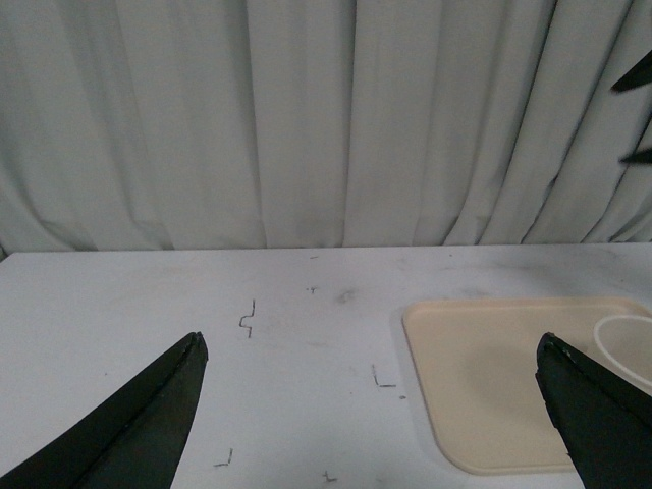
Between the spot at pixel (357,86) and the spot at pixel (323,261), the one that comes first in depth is the spot at pixel (357,86).
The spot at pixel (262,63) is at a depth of 45.4 centimetres.
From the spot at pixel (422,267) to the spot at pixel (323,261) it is 14.4 centimetres.
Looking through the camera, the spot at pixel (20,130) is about 50.0 centimetres away.
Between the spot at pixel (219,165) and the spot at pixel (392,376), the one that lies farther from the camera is the spot at pixel (219,165).
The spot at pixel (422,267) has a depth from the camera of 59.1 centimetres.
